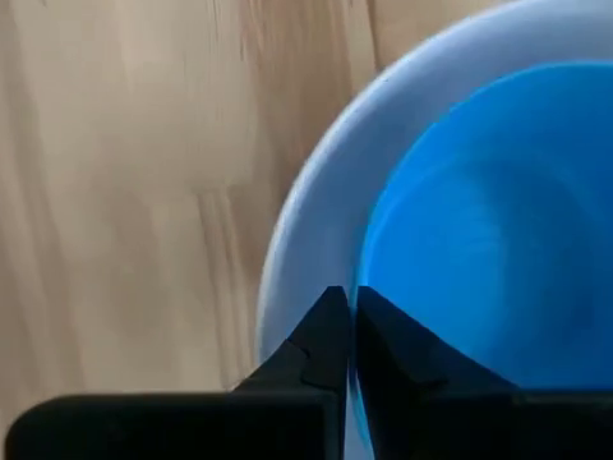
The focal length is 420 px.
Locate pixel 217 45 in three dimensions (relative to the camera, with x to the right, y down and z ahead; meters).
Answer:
(-0.032, -0.066, 0.150)

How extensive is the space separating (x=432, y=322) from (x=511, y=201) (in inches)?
2.01

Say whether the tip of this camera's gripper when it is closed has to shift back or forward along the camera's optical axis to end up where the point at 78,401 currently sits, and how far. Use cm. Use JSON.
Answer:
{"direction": "back", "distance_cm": 7.4}

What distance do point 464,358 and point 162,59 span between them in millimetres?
140

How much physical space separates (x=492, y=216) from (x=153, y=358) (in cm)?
13.5

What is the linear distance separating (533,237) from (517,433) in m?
0.13

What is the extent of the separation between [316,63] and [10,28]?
4.31 inches

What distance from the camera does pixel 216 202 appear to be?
153 mm

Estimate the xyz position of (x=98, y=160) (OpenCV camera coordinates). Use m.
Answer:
(-0.076, -0.025, 0.152)

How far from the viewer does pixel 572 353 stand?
0.14m

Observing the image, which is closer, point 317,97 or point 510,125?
point 510,125

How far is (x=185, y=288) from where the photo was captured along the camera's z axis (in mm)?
156

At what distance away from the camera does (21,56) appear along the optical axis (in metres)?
0.15

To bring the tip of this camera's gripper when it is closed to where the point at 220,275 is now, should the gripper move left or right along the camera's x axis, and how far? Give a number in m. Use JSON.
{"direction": "left", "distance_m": 0.045}

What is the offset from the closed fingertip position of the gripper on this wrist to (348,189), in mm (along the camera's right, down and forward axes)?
(-1, -30, 5)

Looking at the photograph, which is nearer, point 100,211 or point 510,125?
point 510,125

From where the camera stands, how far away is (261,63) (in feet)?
0.49

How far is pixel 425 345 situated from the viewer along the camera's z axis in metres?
0.07

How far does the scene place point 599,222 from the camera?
0.14m

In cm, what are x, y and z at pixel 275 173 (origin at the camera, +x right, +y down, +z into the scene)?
(-1.1, -2.1, 15.3)

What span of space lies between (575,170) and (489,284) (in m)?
0.05

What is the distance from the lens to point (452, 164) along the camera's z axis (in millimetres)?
136

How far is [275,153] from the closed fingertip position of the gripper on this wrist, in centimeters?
6.9

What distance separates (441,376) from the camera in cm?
6.0
